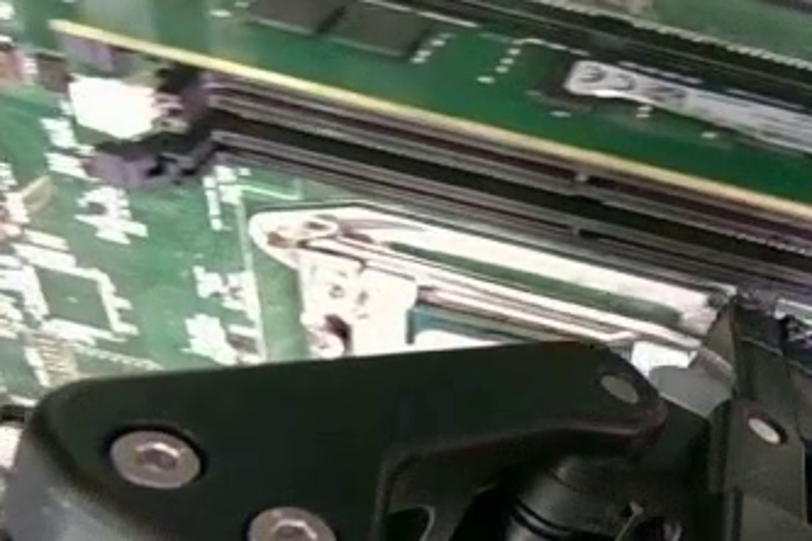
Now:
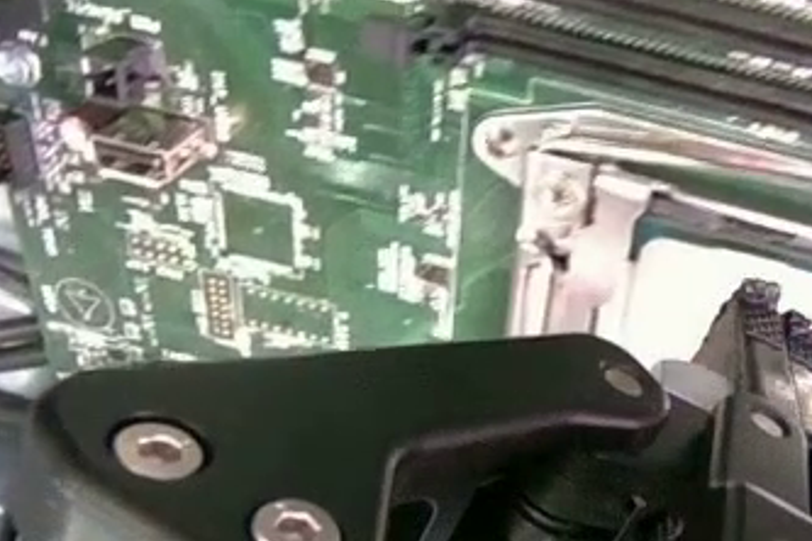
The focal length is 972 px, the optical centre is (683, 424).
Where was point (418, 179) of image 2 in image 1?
[209, 261]
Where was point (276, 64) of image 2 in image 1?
[53, 158]
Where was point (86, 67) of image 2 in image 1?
out of view
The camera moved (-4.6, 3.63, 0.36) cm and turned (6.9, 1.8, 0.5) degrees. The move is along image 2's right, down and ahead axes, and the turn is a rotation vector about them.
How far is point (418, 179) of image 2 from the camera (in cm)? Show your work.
Same point in image 1: (209, 261)
Lens distortion: small
With the camera's turn undone = (209, 261) rotated by (-6.9, -1.8, -0.5) degrees = (176, 382)
Parallax in x = 176 - 418 = -242 px
Pixels from centre = 176 - 683 = -507 px
Depth = (focal length * move right - pixels from centre * move ahead) / parallax = (972 * (-4.6) - (-507) * 0.36) / (-242) = (-4471.2 - (-182.52)) / (-242) = -4288.68 / (-242) = 17.7 cm
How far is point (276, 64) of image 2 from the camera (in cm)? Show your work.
Same point in image 1: (53, 158)
Lens distortion: too large to triangulate
Depth: about 16.5 cm
